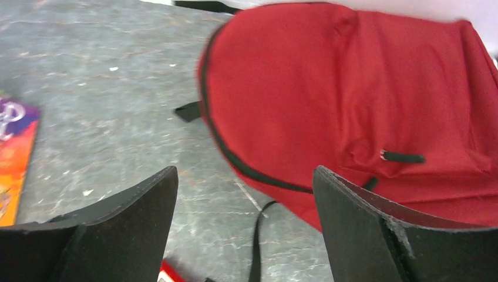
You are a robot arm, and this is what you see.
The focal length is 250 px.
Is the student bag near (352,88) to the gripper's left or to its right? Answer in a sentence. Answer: The answer is right.
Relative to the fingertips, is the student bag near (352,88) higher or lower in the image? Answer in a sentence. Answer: In the image, the student bag near (352,88) appears higher than the fingertips.
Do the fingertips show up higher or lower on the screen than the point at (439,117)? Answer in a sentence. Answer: The fingertips are lower in the shot.
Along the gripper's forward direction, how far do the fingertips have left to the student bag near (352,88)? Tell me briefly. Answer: 0.185 meters or so.
